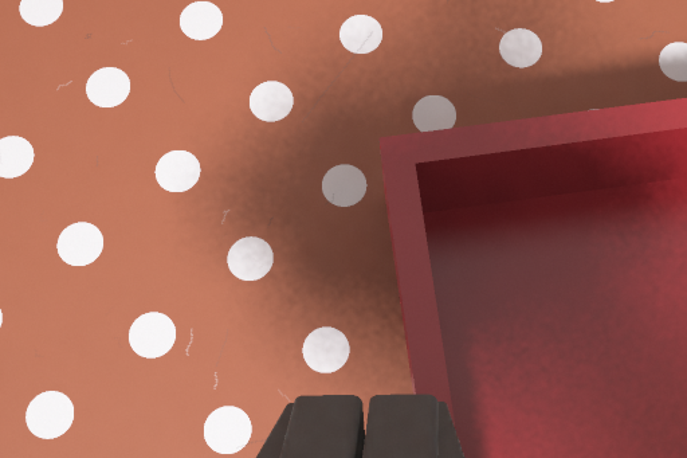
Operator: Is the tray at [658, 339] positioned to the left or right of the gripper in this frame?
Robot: right
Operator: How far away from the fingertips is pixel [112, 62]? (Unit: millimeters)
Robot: 153
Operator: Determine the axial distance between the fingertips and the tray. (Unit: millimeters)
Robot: 83
